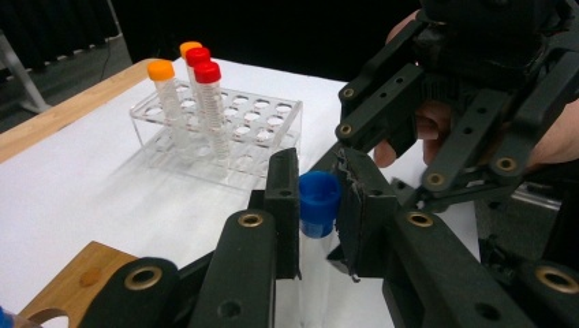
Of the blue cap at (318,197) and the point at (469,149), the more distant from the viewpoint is the point at (469,149).
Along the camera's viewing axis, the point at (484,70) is 12.0 cm out.
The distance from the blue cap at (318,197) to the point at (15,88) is 230.6 cm.
